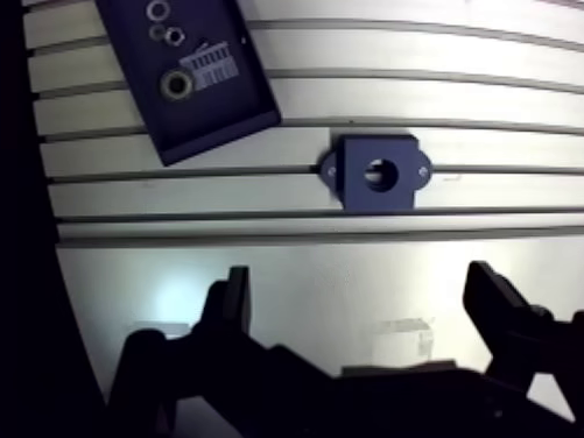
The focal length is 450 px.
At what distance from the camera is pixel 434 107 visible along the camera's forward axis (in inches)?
17.19

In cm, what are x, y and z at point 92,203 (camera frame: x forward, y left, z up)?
(47.3, 22.6, 1.8)

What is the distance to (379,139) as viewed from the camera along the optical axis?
0.428 meters

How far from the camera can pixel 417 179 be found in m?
0.457

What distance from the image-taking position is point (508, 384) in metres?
0.088

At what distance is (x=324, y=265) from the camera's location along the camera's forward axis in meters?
0.497

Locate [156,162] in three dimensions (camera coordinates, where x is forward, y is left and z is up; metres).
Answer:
(0.456, 0.142, 0.060)

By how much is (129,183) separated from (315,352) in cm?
30.2

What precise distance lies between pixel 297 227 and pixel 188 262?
0.128 metres

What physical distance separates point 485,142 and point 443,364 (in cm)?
29.9

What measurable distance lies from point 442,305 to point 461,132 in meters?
0.212

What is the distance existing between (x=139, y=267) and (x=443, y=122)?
14.70 inches

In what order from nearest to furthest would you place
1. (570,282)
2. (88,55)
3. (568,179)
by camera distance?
(88,55) → (568,179) → (570,282)

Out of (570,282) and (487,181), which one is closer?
(487,181)

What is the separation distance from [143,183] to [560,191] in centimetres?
48.8

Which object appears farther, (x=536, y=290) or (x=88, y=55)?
(x=536, y=290)

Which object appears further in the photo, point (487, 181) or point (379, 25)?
point (487, 181)

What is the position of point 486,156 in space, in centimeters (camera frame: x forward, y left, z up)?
(45.8, -21.5, 6.9)

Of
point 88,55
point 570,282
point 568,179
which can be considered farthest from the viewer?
point 570,282

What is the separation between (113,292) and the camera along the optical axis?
50.4cm

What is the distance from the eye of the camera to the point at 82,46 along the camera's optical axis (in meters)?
0.410

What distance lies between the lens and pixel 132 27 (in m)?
0.392

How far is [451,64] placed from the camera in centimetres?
41.8
